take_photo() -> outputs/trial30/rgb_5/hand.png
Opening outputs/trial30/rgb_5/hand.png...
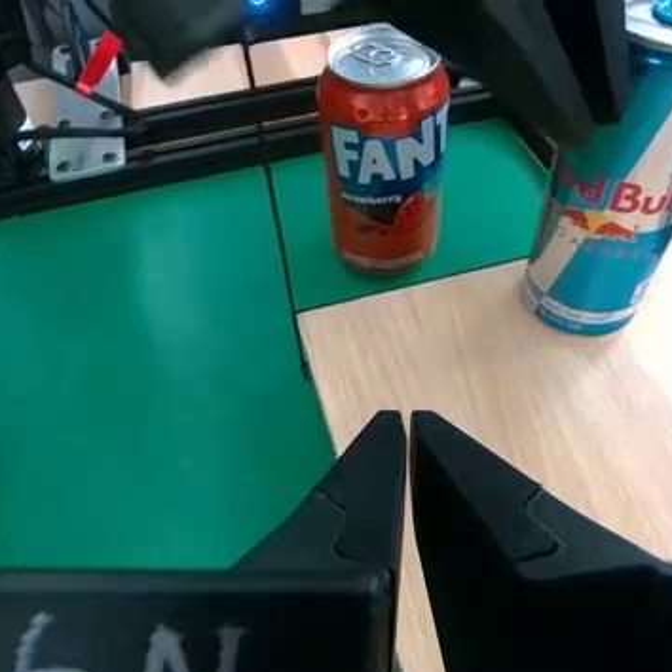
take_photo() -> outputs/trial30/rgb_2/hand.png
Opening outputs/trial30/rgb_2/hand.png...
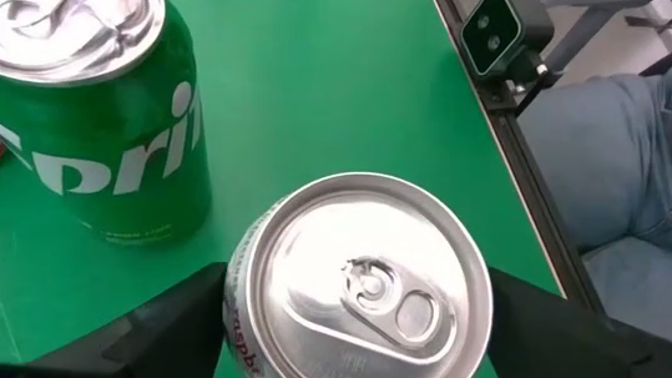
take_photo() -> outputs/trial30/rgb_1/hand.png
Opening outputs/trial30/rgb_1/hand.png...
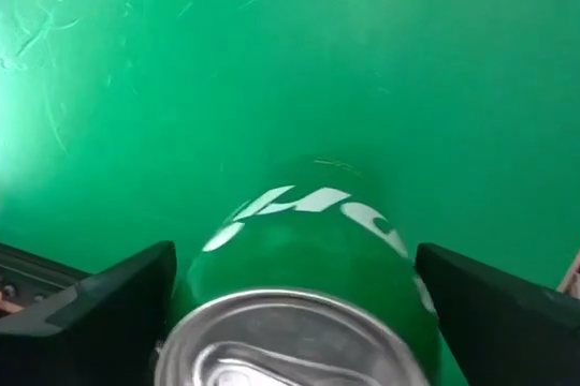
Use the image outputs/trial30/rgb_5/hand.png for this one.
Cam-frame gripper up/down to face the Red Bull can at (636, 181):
Up.
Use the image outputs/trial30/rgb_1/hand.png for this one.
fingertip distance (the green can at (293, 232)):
1.7 in.
